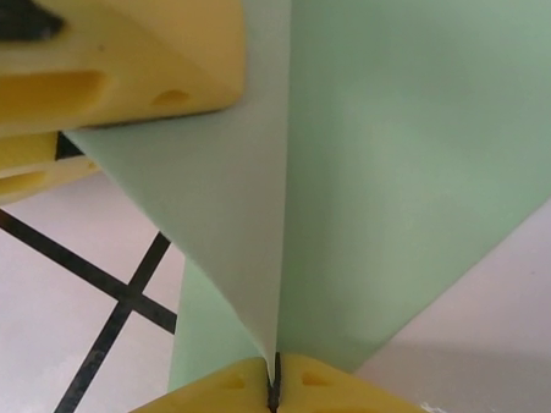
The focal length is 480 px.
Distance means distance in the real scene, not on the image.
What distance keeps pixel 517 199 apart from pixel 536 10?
0.146 ft

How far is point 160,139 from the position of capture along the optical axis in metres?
0.063

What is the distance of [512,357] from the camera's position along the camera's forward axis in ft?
0.307

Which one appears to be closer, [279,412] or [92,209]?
[279,412]

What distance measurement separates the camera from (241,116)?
0.235 ft

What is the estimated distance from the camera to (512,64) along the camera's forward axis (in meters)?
0.107

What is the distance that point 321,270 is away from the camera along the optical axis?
0.334 feet

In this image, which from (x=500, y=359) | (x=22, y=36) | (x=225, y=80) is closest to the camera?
(x=22, y=36)

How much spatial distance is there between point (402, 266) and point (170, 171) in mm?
56

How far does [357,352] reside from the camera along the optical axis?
9.8 cm

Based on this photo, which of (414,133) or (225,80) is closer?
(225,80)

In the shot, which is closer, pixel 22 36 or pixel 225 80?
pixel 22 36

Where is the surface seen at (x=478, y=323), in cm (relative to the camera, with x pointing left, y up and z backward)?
(-4.0, -2.3, -9.6)

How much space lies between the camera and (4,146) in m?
0.061

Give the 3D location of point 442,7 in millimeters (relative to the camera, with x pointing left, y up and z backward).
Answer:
(-38, 45, -111)

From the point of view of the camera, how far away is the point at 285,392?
7.5 centimetres

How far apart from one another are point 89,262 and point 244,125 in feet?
0.193

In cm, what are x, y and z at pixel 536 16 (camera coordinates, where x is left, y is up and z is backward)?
(-5.9, 4.3, -10.9)

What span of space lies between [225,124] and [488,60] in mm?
70

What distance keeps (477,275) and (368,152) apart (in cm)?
3.4

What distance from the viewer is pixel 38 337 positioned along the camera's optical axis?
107 millimetres

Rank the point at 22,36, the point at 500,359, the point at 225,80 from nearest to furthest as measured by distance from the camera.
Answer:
1. the point at 22,36
2. the point at 225,80
3. the point at 500,359
